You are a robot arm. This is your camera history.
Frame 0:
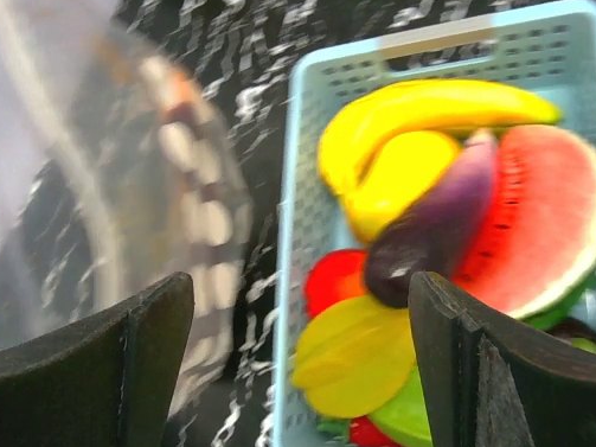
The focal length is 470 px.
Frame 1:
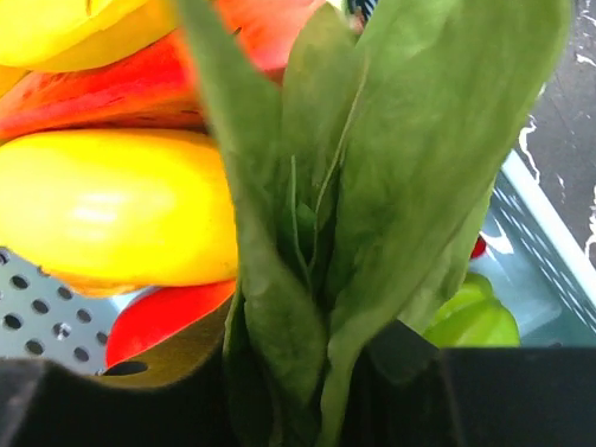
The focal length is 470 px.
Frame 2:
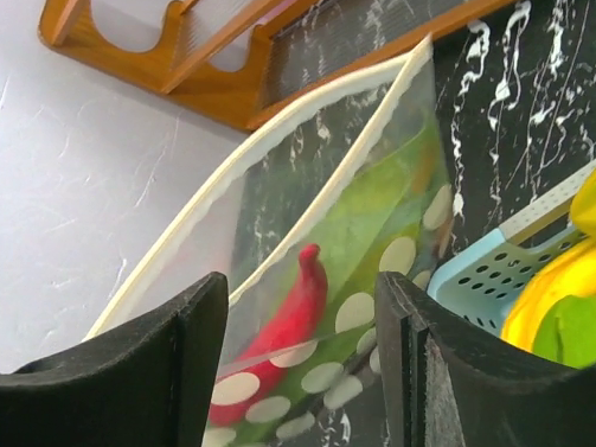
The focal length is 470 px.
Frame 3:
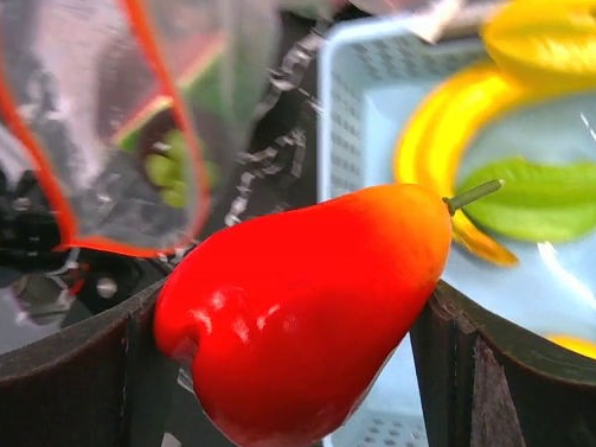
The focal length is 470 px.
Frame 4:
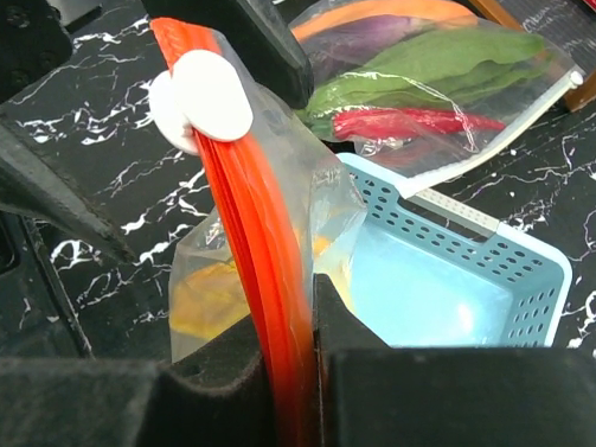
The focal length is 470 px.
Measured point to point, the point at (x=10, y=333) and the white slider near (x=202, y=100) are 42.3 cm apart.
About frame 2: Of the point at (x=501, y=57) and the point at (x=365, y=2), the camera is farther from the point at (x=365, y=2).
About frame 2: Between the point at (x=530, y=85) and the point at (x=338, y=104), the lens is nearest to the point at (x=338, y=104).
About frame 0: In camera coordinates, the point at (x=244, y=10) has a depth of 51.4 cm.
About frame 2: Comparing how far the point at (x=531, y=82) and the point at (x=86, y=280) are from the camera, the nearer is the point at (x=531, y=82).
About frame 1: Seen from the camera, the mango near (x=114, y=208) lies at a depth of 16.4 cm.
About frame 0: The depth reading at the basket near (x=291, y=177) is 33.6 cm.
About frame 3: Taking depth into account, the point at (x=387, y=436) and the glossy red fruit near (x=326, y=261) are 25.9 cm apart.
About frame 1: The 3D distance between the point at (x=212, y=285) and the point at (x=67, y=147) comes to 7.3 cm.
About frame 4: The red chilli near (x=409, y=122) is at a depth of 42.7 cm.
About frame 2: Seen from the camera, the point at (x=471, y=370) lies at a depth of 6.9 cm.
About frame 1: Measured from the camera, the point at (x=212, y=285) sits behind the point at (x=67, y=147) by 2.6 cm.
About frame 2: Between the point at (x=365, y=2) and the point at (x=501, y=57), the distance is 24.8 cm.
